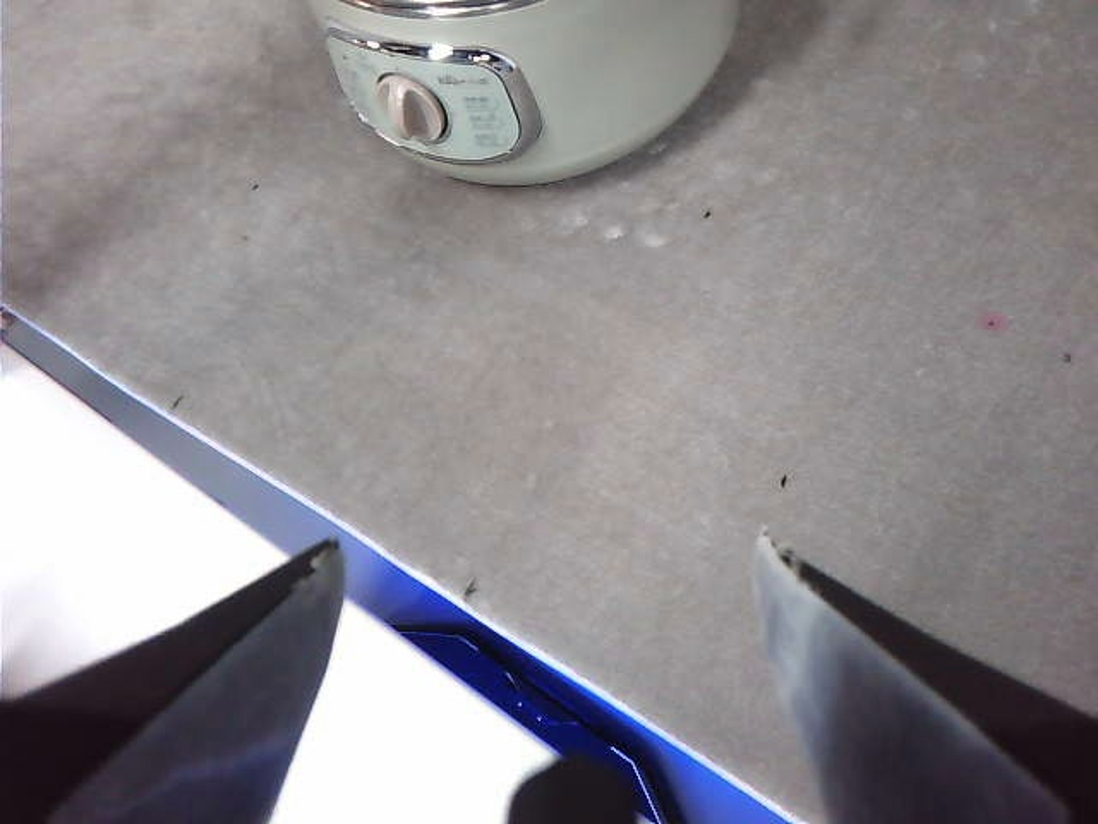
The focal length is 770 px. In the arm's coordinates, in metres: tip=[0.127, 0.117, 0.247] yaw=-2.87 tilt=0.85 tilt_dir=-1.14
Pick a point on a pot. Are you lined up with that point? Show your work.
Pot: pixel (549, 88)
Going straight down, the gripper lands at: (646, 705)
Error right in the image ~ -0.033 m
Error up in the image ~ 0.282 m
Image right, in the arm's axes = (cos(yaw), sin(yaw)) = (cos(-2.87), sin(-2.87)) = (-0.963, -0.268)
Image up, in the arm's axes = (-sin(yaw), cos(yaw)) = (0.268, -0.963)
Move = error right * image right + error up * image up = -0.033 * (-0.963, -0.268) + 0.282 * (0.268, -0.963) = (0.107, -0.263) m
Goal = tip + move = (0.127, 0.117) + (0.107, -0.263) = (0.234, -0.146) m
Distance to move = sqrt(0.107**2 + (-0.263)**2) = 0.284 m
Lined up (within 0.02 m)? 0.284 >= 0.02, so no
